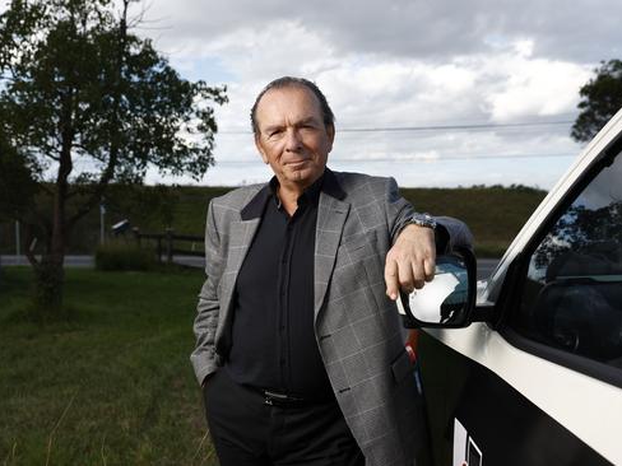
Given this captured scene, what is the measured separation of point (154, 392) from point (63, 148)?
5046 millimetres

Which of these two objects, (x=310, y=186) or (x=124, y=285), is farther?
(x=124, y=285)

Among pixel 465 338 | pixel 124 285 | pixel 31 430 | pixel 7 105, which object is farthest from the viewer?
pixel 124 285

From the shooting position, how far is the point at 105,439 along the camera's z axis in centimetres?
467

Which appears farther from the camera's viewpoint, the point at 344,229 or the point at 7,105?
the point at 7,105

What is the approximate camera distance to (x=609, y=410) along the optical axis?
40.5 inches

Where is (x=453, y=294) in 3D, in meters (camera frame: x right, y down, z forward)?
(0.30, 0.13, 1.61)

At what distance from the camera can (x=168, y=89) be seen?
10.4 metres

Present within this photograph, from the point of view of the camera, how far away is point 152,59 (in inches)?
407

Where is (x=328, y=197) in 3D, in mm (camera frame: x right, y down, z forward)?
(47, -95, 2055)

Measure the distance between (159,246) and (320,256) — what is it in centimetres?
1999

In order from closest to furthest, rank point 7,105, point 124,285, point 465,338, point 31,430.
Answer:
point 465,338 → point 31,430 → point 7,105 → point 124,285

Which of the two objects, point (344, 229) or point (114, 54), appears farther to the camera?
point (114, 54)

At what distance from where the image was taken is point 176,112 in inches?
420

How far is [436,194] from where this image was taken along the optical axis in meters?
55.4

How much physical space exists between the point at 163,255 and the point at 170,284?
7478 millimetres

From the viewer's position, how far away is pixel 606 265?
149 centimetres

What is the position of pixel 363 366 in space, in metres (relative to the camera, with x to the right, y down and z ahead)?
(0.13, 0.33, 1.88)

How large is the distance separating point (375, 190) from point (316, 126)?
0.24 m

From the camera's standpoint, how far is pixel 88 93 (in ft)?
30.9

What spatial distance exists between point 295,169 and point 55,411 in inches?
161

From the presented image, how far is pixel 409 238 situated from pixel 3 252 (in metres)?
41.6

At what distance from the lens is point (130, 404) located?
567 cm
